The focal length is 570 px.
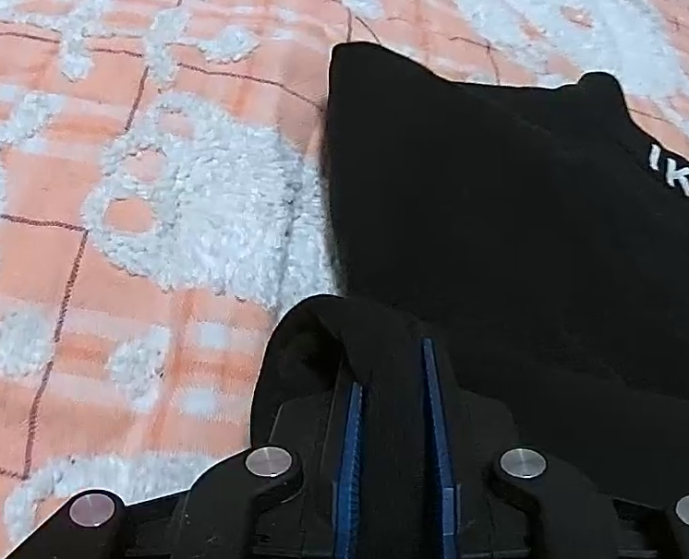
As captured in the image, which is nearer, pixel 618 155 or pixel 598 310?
pixel 598 310

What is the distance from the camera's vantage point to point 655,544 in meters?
0.063

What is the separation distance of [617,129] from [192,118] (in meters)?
0.198

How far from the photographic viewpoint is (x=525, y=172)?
187mm

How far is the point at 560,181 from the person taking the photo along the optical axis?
19.3 cm

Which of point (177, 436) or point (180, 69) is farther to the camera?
point (180, 69)

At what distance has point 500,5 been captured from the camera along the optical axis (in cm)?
30.2

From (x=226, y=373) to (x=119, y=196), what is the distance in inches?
2.58

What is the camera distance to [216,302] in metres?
0.163

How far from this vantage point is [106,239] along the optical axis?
16.2cm

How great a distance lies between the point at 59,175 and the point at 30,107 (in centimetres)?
3.2

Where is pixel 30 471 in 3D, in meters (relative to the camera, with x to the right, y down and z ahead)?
(-0.083, 0.053, 0.128)

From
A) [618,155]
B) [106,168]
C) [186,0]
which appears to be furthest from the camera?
[618,155]

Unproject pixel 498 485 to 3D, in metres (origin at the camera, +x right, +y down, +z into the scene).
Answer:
(0.021, 0.029, 0.073)

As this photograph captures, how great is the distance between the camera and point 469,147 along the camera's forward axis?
18.3cm

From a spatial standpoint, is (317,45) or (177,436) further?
(317,45)

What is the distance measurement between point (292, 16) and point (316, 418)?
0.654 ft

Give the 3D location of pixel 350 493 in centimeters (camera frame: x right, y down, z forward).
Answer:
(0.0, 3.0, 7.5)

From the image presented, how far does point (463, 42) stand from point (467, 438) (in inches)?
9.40

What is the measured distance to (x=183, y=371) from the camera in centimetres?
15.2

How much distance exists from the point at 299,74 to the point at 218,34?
3.9 centimetres

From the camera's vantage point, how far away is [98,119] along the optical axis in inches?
7.01

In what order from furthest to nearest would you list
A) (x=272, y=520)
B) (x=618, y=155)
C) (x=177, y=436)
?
1. (x=618, y=155)
2. (x=177, y=436)
3. (x=272, y=520)
